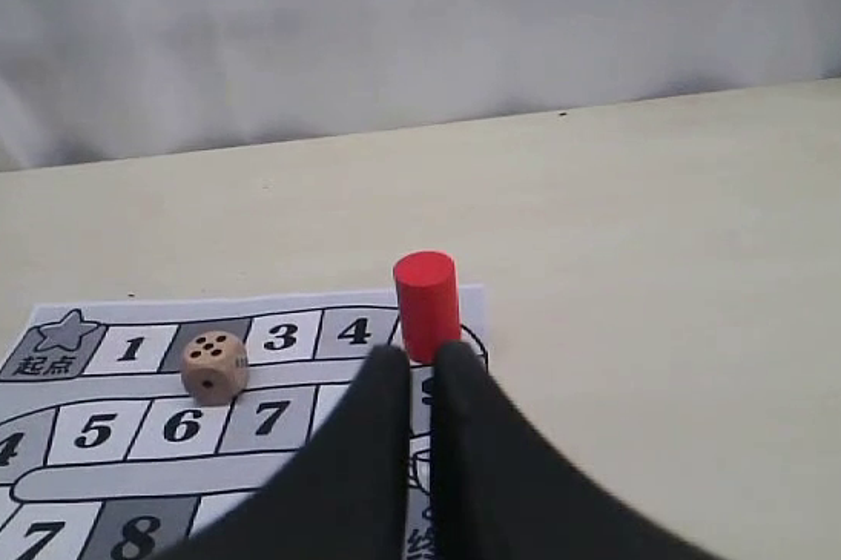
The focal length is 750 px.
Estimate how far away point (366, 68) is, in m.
0.684
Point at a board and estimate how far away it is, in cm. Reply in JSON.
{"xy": [82, 464], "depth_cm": 38.8}
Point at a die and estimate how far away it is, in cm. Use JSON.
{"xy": [215, 356], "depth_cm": 40.7}
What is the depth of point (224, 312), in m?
0.486
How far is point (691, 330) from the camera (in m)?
0.423
